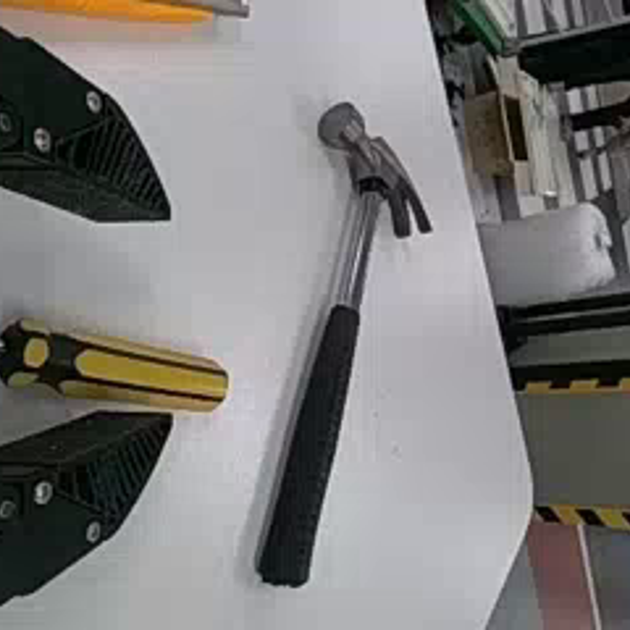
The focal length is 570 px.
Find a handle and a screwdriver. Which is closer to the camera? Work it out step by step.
Handle: at (290, 547), depth ~ 24.6 cm
Screwdriver: at (101, 368), depth ~ 17.8 cm
Compare the depths: 17.8 < 24.6
Closer: screwdriver
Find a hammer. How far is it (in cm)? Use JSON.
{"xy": [381, 179], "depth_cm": 33.5}
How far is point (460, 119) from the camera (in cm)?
255.1
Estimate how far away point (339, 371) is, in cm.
28.4
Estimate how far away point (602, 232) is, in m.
2.289
